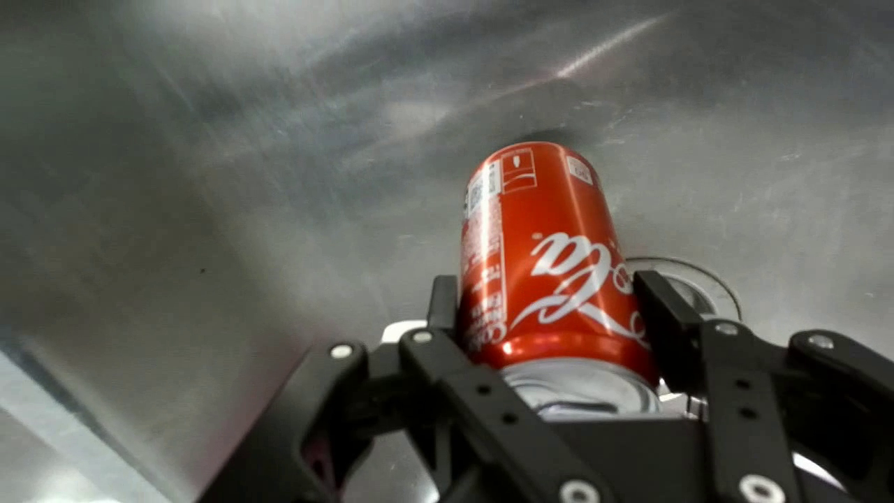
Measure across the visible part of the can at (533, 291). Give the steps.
Physical size ≈ 4.8 cm
Opposite edges: (458, 312), (625, 266)
Size in pixels = √((625 - 458)² + (312 - 266)²) = 173 px
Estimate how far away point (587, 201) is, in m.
0.156
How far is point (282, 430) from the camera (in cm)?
9.2
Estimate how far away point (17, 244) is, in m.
0.140
